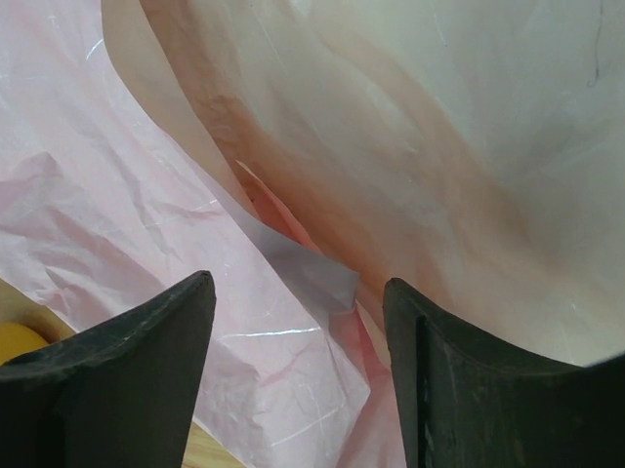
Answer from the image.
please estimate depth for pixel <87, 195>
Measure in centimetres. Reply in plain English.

The range from the camera to pixel <87, 195> is 22.9 cm.

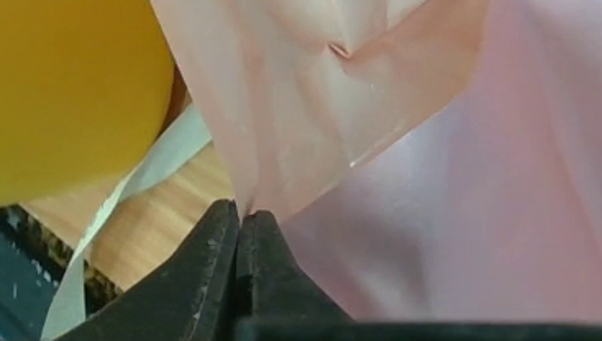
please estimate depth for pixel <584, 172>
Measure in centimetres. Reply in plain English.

The range from the camera to pixel <584, 172> is 19.0 cm.

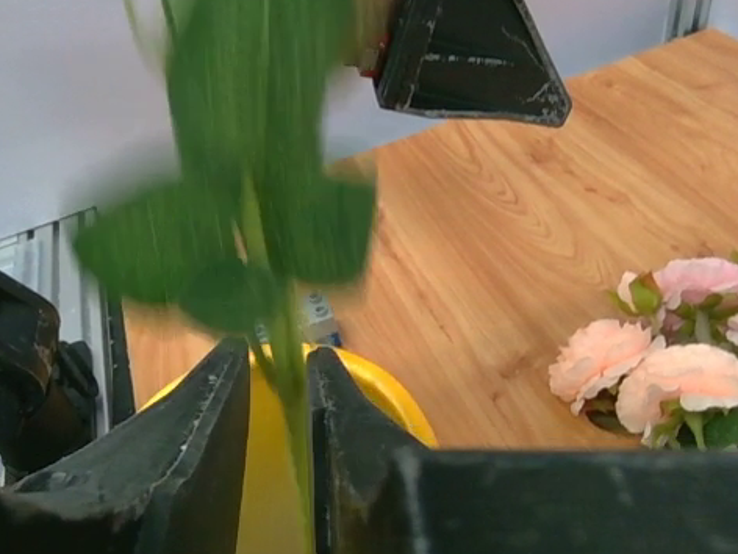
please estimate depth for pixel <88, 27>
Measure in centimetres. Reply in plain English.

The range from the camera to pixel <88, 27> is 61.1 cm.

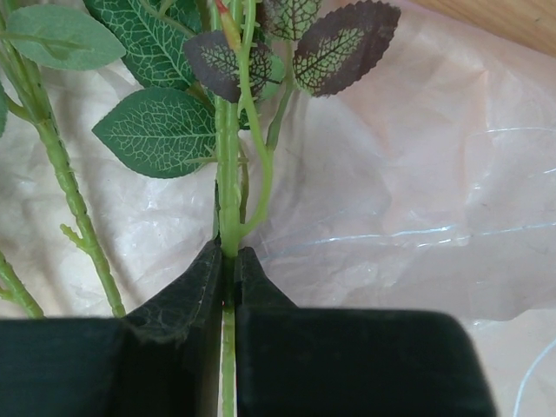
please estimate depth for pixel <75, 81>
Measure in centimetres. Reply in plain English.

The range from the camera to pixel <75, 81> is 12.9 cm.

